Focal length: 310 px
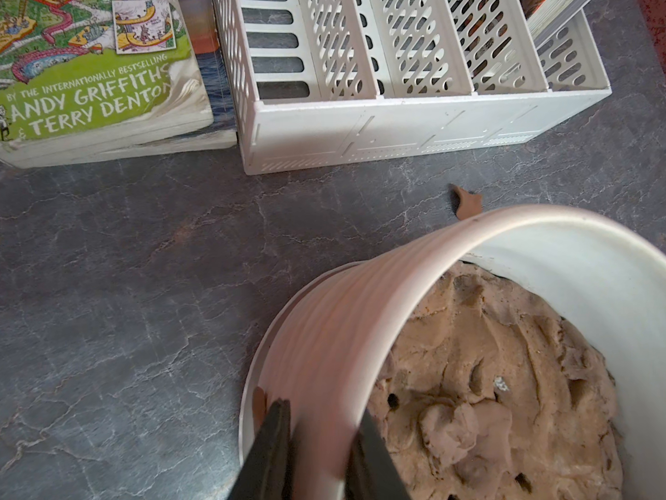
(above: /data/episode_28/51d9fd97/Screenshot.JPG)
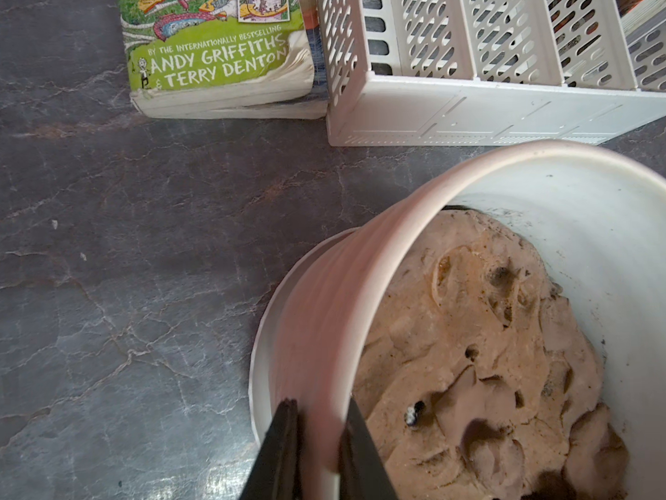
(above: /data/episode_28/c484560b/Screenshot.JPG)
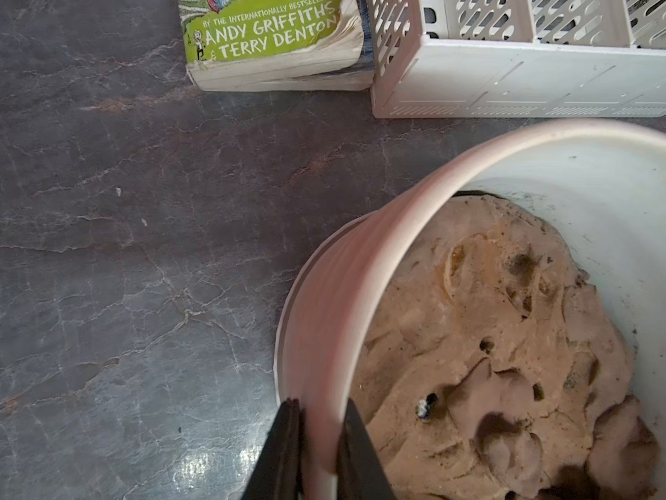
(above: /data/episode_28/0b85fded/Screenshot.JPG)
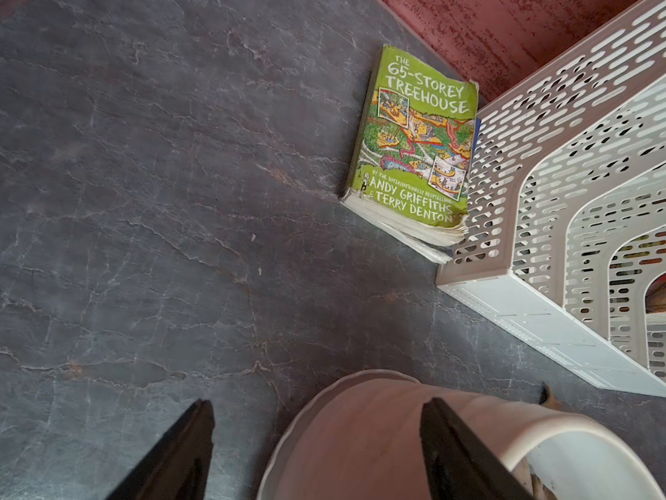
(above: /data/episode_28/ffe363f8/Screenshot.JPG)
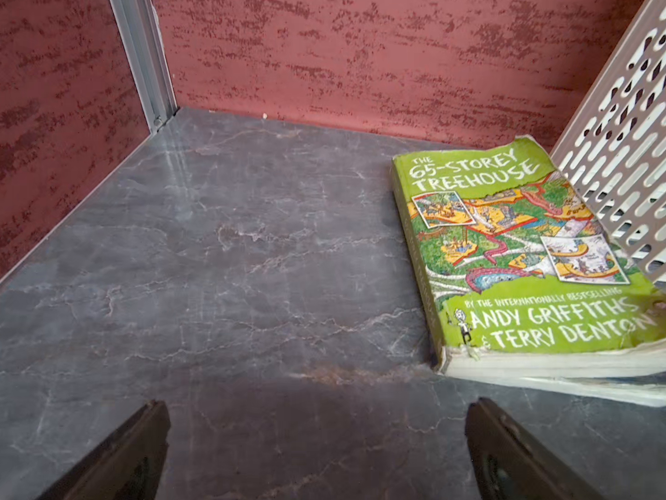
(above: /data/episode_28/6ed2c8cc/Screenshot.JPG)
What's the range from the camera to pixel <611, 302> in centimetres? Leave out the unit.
19.2
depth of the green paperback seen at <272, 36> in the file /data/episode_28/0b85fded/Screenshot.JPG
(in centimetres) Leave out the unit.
21.9
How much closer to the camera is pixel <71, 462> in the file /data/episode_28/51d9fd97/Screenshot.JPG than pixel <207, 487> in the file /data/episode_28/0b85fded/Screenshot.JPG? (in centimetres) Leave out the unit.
3.5
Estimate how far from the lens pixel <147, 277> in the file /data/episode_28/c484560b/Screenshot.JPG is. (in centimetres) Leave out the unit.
22.2
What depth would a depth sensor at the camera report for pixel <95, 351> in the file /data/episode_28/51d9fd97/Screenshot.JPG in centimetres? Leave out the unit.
20.1
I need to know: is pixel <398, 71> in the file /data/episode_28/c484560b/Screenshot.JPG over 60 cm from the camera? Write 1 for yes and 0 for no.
0
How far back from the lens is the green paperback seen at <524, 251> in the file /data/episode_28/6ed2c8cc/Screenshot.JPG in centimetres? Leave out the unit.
22.1
